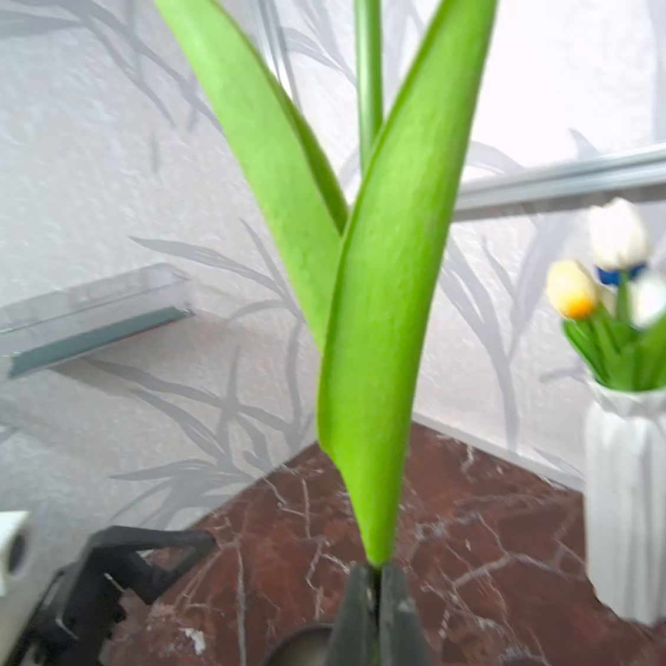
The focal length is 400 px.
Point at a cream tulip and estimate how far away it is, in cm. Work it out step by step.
Position in the image: (572, 287)
Edge pixels: (572, 260), (572, 318)
Apparent size = 318 - 260 = 58 px
True size ≈ 4.3 cm
Distance = focal length × true size / apparent size = 400 × 4.3 / 58 = 29.7 cm
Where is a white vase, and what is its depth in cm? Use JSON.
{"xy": [639, 447], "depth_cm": 31.9}
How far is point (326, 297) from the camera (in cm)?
7.7
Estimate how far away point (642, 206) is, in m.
0.404
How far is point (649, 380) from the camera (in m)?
0.302
